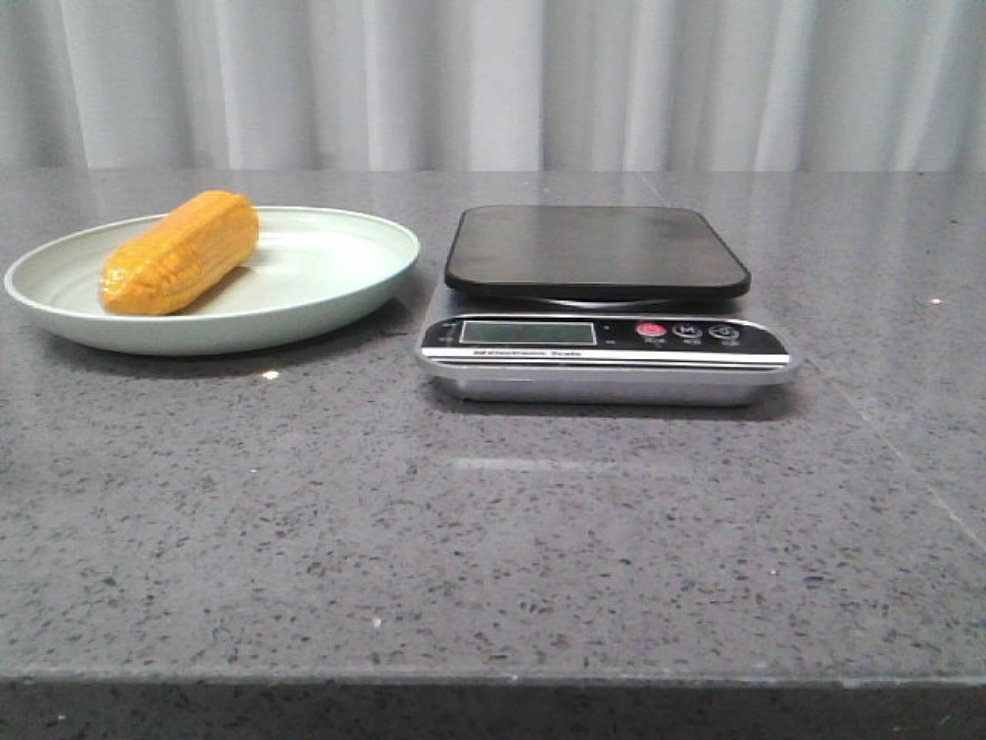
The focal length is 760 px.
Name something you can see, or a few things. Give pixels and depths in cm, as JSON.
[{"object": "white curtain", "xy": [88, 87], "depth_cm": 73.7}]
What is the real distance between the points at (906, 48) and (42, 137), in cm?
89.4
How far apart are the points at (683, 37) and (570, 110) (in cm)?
13.2
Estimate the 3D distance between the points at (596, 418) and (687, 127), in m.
0.603
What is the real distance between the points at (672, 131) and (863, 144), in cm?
20.6
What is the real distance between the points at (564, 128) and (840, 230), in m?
0.328
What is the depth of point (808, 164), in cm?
82.7
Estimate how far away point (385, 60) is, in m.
0.726
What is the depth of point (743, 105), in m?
0.796
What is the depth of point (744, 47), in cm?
78.1
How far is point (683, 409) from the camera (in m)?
0.288
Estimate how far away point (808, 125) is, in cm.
81.5
